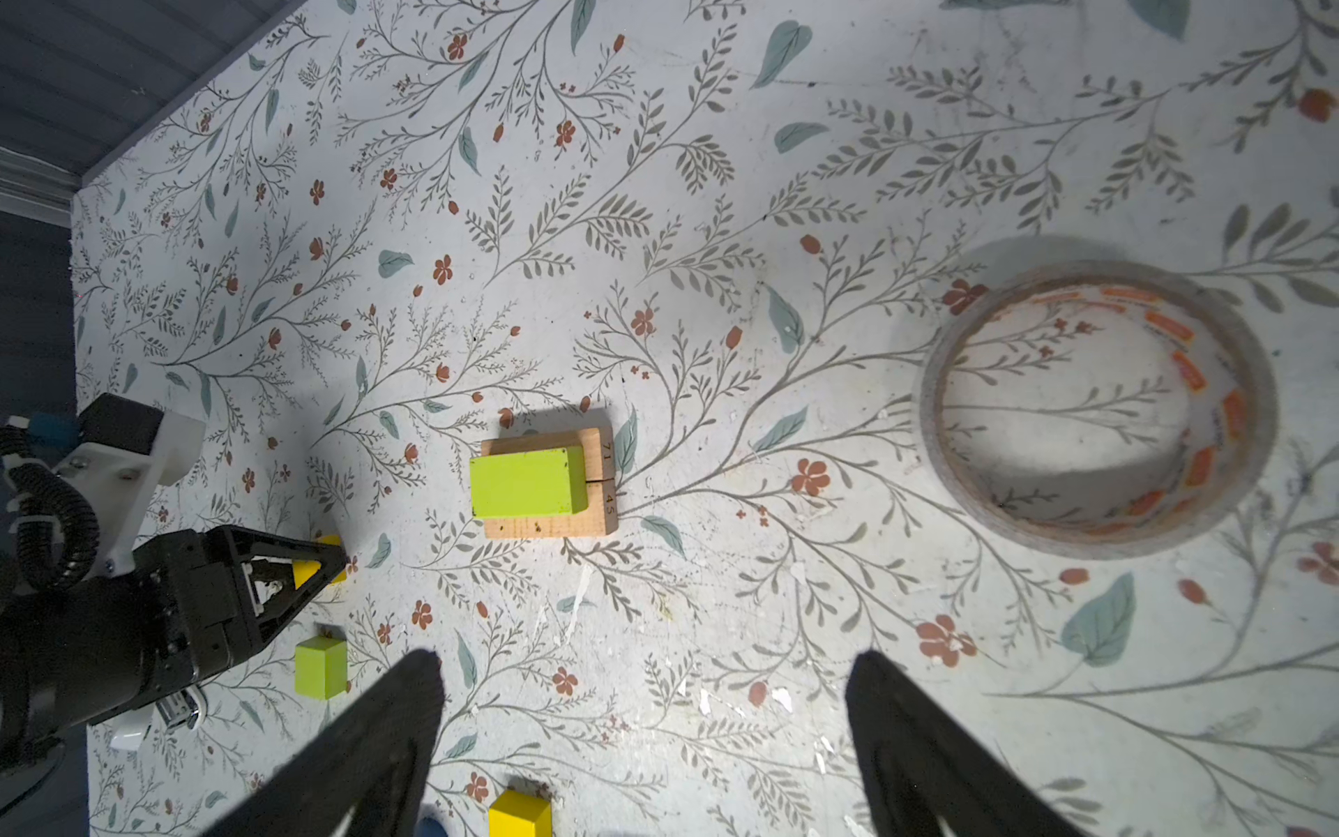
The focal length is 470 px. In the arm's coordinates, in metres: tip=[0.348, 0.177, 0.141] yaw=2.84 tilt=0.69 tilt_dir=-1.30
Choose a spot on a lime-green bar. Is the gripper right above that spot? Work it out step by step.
Lime-green bar: pixel (525, 482)
Where the gripper would land: (757, 552)
Error right in the image: about -0.105 m
Error up in the image: about 0.029 m
Image right, in the arm's axes = (cos(yaw), sin(yaw)) = (cos(2.84), sin(2.84)) = (-0.955, 0.297)
Image up, in the arm's axes = (-sin(yaw), cos(yaw)) = (-0.297, -0.955)
Move = error right * image right + error up * image up = -0.105 * (-0.955, 0.297) + 0.029 * (-0.297, -0.955) = (0.092, -0.059) m
New position = tip + move = (0.348, 0.177) + (0.092, -0.059) = (0.440, 0.118) m
Length of the move = sqrt(0.092^2 + (-0.059)^2) = 0.109 m
Lined up (within 0.02 m)? 0.109 >= 0.02, so no
